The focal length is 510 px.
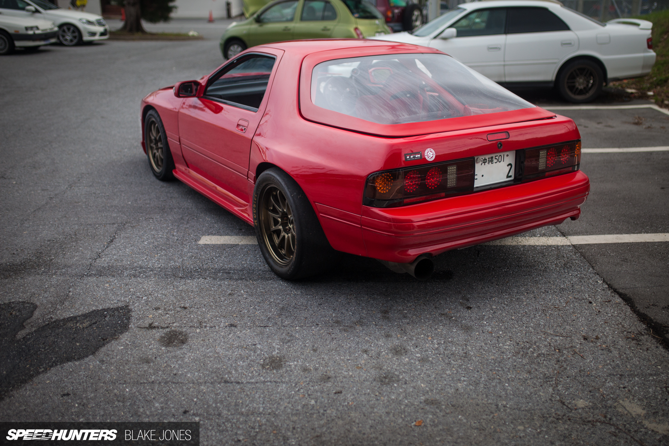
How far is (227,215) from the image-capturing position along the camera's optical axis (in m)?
4.29

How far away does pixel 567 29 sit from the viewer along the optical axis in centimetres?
788

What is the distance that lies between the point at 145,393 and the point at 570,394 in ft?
6.11

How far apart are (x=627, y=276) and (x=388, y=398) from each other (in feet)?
6.26

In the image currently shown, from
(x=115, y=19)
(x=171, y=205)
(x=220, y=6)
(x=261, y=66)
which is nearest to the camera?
(x=261, y=66)

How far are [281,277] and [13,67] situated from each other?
11.3 meters

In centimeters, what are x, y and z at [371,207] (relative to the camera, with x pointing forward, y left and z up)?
(255, -19, 8)

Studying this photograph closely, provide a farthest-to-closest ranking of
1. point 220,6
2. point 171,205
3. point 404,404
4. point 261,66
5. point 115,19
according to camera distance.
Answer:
1. point 220,6
2. point 115,19
3. point 171,205
4. point 261,66
5. point 404,404

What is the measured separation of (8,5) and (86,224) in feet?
45.1

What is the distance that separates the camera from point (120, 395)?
2.22 meters

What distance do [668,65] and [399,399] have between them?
10410 millimetres

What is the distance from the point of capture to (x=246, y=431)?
2.03 meters

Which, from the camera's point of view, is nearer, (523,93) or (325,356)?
(325,356)

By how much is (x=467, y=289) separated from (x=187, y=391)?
67.9 inches

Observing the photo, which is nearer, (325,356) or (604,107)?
(325,356)

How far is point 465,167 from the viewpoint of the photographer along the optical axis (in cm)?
265

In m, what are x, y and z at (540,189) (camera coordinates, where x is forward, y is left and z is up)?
(2.87, -1.16, 0.19)

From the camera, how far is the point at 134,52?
1420cm

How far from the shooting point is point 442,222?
257cm

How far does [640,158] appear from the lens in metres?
5.52

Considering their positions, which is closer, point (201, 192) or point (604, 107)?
point (201, 192)

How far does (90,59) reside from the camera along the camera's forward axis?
41.7ft

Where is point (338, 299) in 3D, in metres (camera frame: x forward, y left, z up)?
(3.01, -0.03, -0.45)
